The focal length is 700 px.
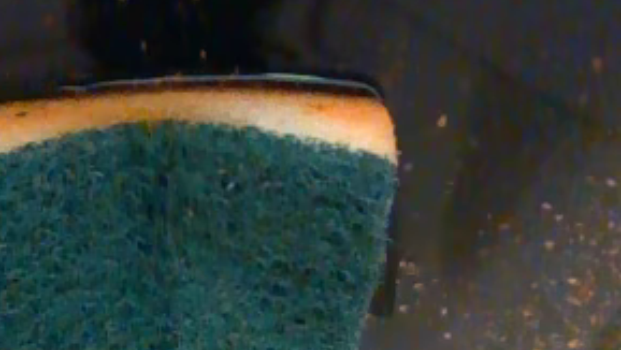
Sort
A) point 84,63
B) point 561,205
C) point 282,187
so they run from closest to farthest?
point 282,187 < point 84,63 < point 561,205

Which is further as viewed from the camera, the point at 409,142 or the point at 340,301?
the point at 409,142

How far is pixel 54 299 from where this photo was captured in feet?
0.246

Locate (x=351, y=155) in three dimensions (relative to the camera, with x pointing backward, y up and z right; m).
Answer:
(-0.076, 0.002, 0.004)

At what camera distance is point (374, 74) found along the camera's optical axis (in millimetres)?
106

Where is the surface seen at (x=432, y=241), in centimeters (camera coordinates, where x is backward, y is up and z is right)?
(-11.8, -1.1, 1.9)

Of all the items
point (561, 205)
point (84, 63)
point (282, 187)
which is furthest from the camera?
point (561, 205)

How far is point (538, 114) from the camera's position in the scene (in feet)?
0.373

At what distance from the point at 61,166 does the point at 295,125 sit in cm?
2.5

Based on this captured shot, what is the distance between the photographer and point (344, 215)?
78 millimetres

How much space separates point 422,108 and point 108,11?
4.8 cm

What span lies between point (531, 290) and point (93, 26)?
8.3 cm

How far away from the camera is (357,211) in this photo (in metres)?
0.078

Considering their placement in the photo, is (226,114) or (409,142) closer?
(226,114)

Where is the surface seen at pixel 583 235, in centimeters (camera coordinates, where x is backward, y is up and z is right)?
(-12.3, -1.0, 4.4)

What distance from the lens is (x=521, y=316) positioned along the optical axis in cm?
12.6

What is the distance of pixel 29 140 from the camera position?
0.071m

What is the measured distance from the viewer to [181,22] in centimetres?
9.7

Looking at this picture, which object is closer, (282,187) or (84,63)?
(282,187)

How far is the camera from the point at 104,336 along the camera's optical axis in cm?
7.8

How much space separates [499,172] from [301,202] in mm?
49

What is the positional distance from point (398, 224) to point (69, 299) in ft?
0.188

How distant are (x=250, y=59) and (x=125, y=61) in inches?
0.70
